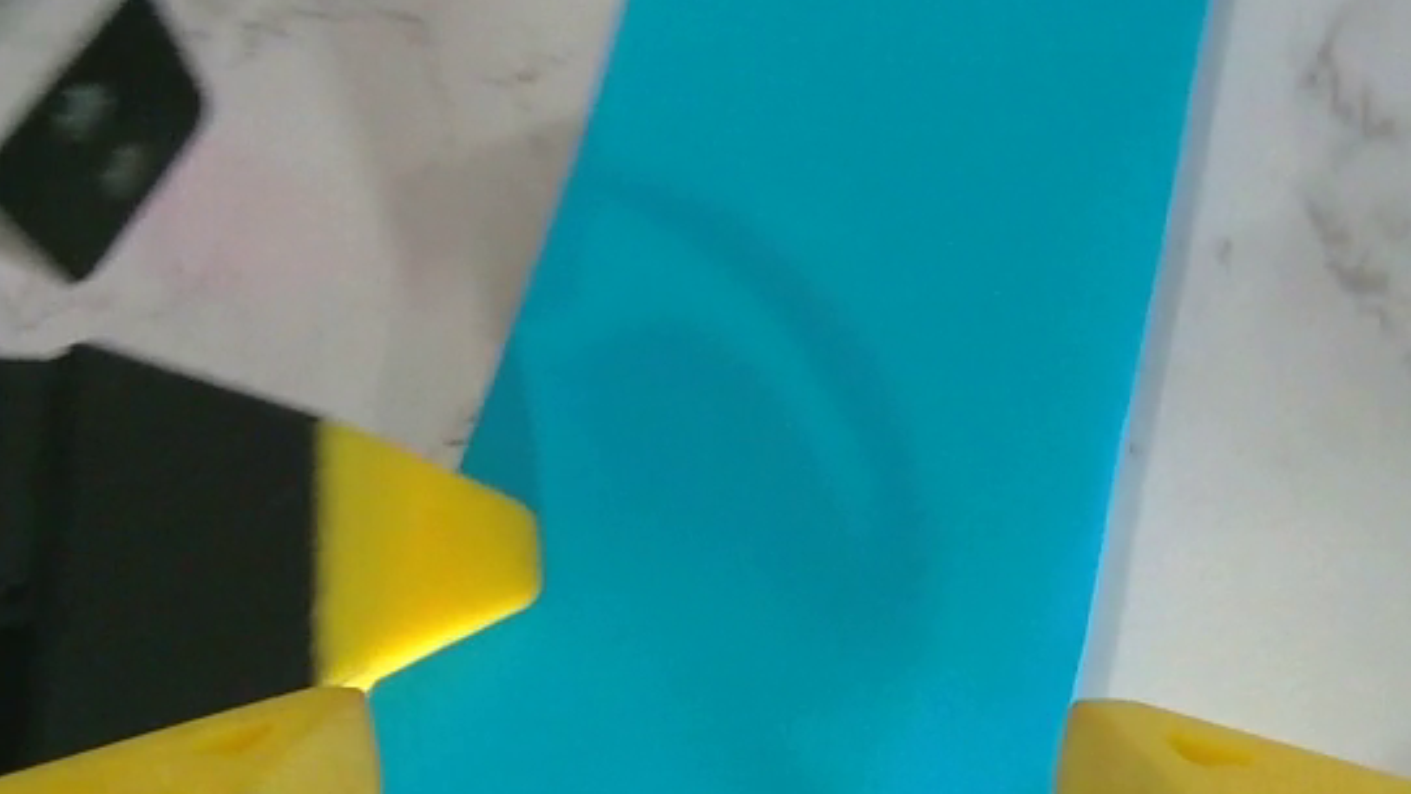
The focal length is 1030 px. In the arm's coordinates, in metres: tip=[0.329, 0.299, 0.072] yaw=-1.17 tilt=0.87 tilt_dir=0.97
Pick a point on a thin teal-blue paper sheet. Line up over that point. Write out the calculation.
Thin teal-blue paper sheet: pixel (803, 415)
Spot straight below the gripper: (936, 714)
Error right in the picture: about -0.018 m
Error up in the picture: about 0.042 m
Picture right, in the arm's axes = (cos(yaw), sin(yaw)) = (cos(-1.17), sin(-1.17)) = (0.390, -0.921)
Picture up, in the arm's axes = (-sin(yaw), cos(yaw)) = (0.921, 0.390)
Move = error right * picture right + error up * picture up = -0.018 * (0.390, -0.921) + 0.042 * (0.921, 0.390) = (0.032, 0.033) m
Goal = tip + move = (0.329, 0.299) + (0.032, 0.033) = (0.361, 0.332) m
Distance to move = sqrt(0.032^2 + 0.033^2) = 0.046 m
Lined up to begin with (within 0.02 m)? 0.046 >= 0.02, so no
